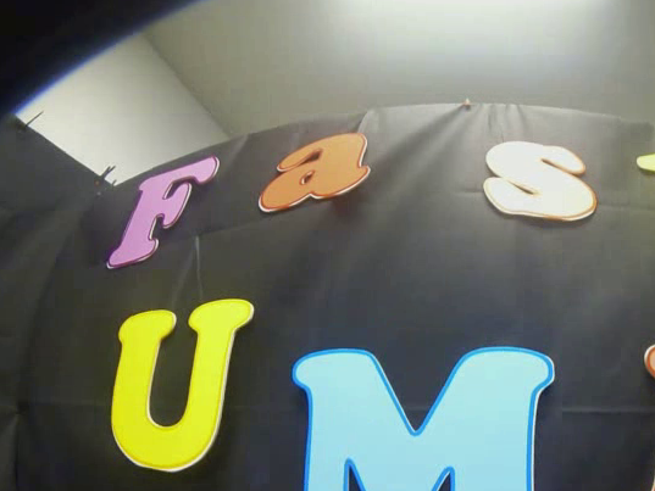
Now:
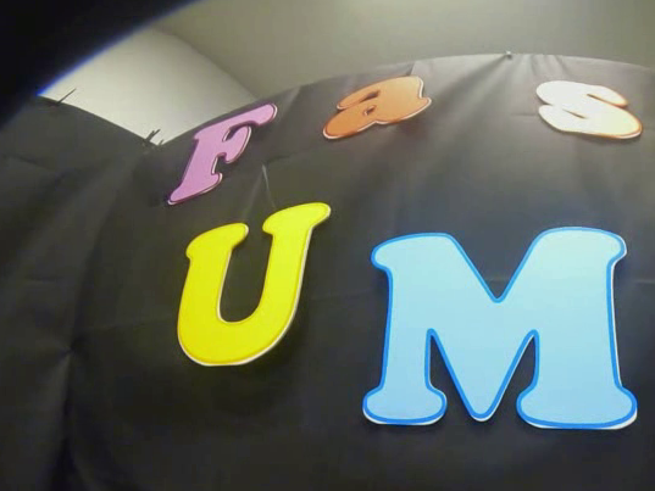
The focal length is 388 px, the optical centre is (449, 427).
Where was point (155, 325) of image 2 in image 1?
[92, 411]
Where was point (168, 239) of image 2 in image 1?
[106, 311]
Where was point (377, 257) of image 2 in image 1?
[298, 373]
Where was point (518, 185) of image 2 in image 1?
[449, 289]
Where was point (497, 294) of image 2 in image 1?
[415, 425]
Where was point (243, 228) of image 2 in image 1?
[171, 317]
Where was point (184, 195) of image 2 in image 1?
[122, 260]
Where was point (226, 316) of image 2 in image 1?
[155, 417]
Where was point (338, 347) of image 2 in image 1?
[263, 463]
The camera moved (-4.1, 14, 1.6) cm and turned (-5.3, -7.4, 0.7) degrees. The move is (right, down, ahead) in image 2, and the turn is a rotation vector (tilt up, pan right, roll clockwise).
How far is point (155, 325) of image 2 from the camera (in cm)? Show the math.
In image 1: (92, 411)
Lens distortion: too large to triangulate
Estimated depth ≈ 56.7 cm
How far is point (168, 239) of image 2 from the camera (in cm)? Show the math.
In image 1: (106, 311)
Lens distortion: too large to triangulate
Estimated depth ≈ 57.0 cm
